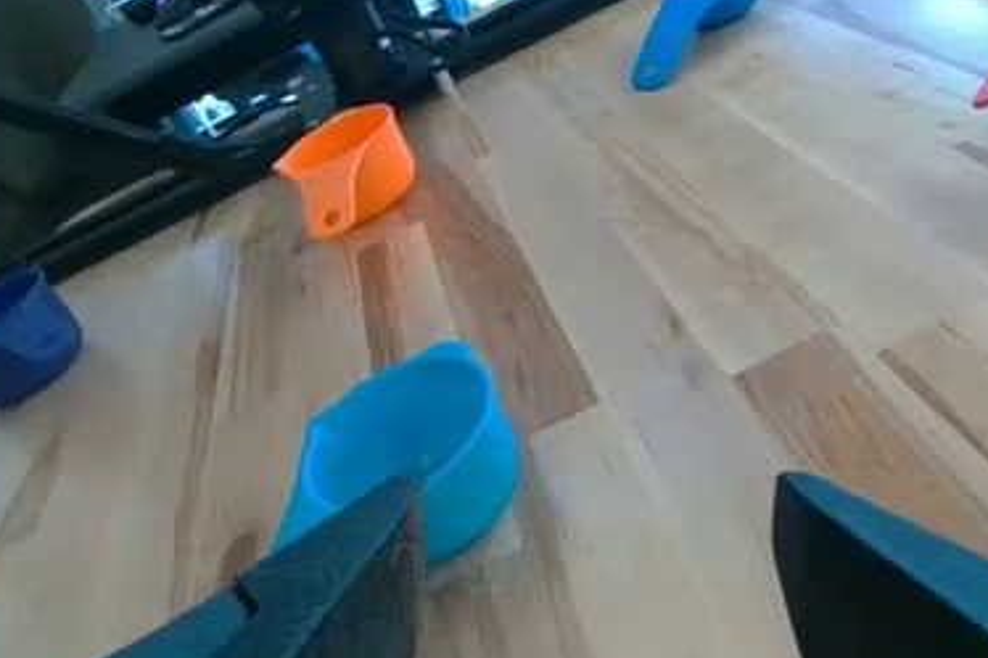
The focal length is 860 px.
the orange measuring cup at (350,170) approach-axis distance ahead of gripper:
16.0 inches.
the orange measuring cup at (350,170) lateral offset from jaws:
Left 4.5 inches.
